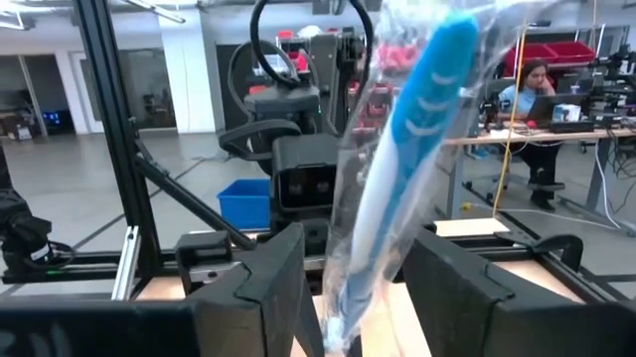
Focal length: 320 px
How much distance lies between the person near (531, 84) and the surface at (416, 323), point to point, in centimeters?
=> 301
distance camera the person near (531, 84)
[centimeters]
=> 273
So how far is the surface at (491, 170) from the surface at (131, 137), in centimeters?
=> 387
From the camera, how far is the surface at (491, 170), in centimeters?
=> 366
